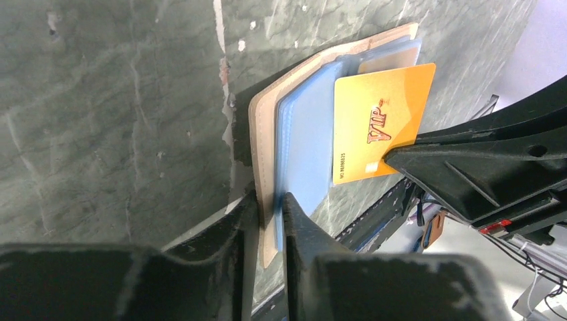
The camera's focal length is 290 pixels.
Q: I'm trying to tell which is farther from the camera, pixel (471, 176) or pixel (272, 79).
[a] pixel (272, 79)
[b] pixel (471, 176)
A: [b]
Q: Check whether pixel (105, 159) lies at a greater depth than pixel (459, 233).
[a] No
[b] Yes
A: [a]
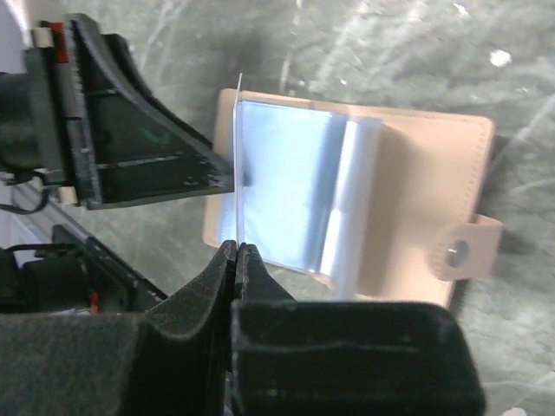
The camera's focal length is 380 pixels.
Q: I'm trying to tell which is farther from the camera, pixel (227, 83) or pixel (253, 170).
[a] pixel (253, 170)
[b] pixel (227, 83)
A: [b]
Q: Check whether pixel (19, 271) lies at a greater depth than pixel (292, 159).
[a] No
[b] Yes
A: [b]
